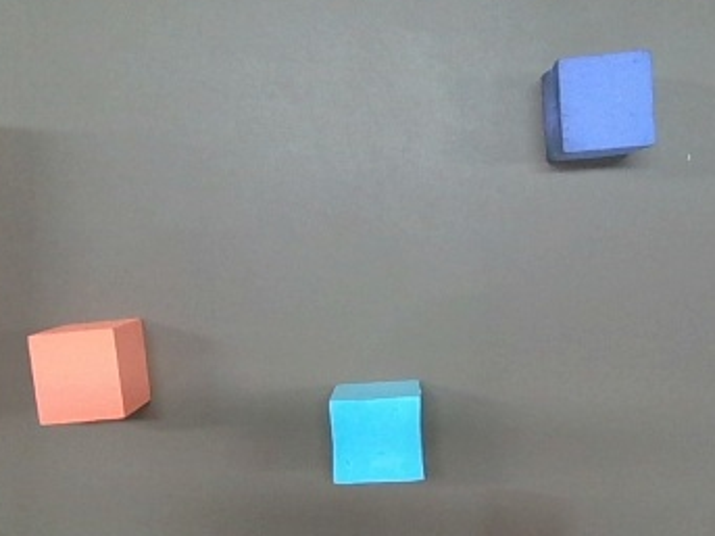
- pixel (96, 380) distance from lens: 21.4 in.
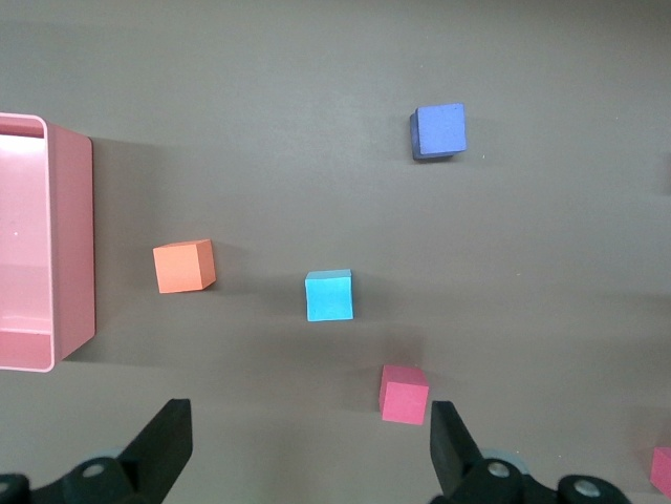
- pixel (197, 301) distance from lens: 24.2 in.
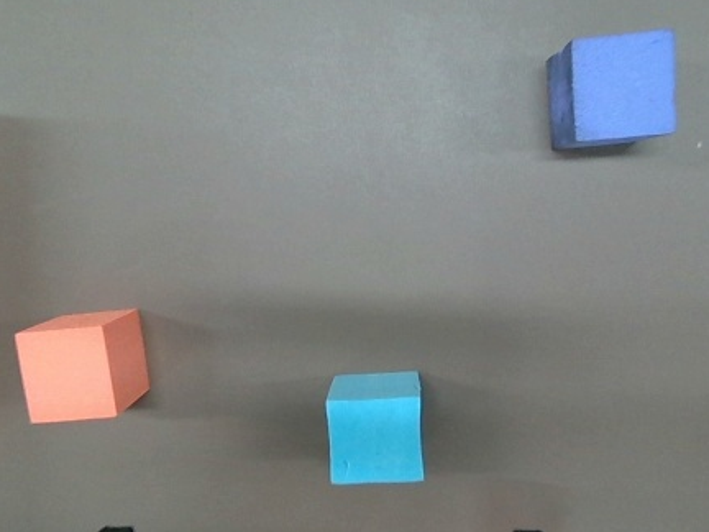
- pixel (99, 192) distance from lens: 18.1 in.
